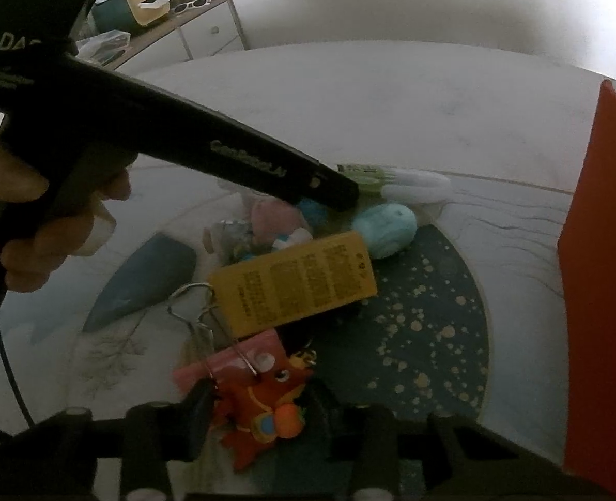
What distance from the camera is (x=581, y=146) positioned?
245 mm

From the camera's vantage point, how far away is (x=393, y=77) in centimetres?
37.0

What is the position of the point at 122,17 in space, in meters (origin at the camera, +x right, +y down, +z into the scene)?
(-0.428, -0.596, 0.751)

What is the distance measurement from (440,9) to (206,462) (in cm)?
108.3

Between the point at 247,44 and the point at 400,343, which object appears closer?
the point at 400,343

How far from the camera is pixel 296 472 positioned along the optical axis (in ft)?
0.436

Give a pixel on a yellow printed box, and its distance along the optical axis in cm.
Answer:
(295, 282), 15.4 cm

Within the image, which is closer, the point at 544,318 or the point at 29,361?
the point at 544,318

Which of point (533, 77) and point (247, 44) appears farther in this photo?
point (247, 44)

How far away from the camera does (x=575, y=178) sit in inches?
8.60

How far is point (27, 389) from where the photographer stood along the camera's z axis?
19.3 centimetres

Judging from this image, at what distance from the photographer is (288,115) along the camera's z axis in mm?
353

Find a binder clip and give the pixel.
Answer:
[213,323]

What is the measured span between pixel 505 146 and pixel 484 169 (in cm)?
4.0

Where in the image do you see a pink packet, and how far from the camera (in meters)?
[228,364], 0.138 meters

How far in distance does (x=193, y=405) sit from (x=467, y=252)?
159 mm

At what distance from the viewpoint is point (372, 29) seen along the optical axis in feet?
3.088

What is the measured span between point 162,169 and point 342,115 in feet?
0.568

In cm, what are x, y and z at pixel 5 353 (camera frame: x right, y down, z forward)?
(-23.1, 7.2, 22.3)

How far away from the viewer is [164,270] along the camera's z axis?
23.4cm
